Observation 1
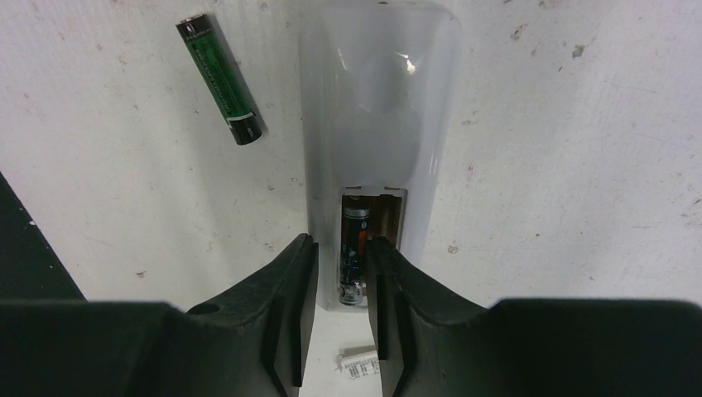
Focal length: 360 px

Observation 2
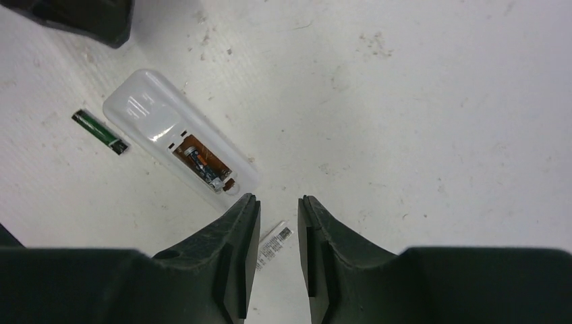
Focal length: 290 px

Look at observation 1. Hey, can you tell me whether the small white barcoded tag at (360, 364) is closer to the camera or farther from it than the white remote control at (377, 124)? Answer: Farther
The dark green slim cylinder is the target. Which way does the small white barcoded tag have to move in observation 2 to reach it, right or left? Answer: Left
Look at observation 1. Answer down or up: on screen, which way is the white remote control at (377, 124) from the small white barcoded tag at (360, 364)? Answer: Up
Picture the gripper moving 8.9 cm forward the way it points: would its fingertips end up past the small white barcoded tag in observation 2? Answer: Yes
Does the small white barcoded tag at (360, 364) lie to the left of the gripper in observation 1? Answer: No
